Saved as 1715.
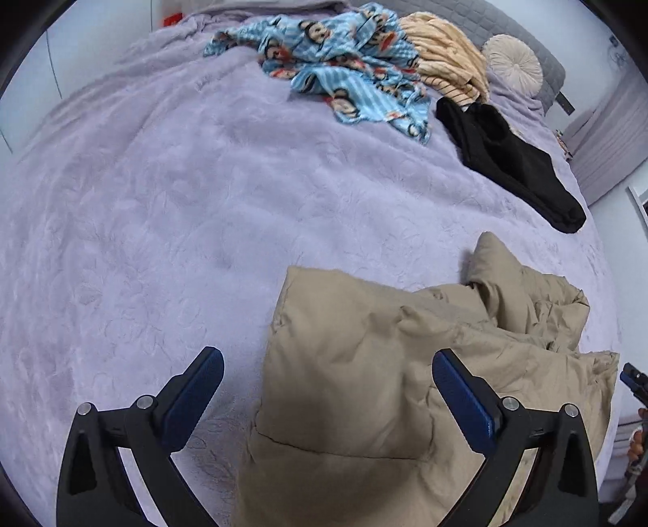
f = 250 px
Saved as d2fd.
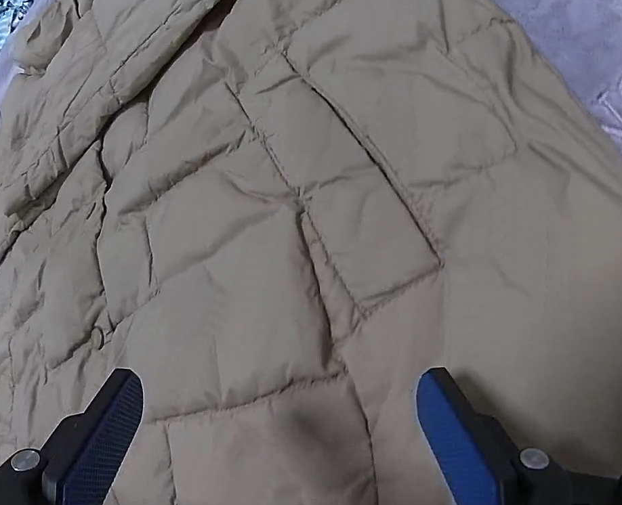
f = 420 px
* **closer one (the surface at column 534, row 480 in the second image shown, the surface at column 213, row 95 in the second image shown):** surface at column 534, row 480 in the second image shown
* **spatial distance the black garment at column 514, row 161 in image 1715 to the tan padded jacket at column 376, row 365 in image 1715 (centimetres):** 47.1
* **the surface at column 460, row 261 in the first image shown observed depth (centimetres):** 26.9
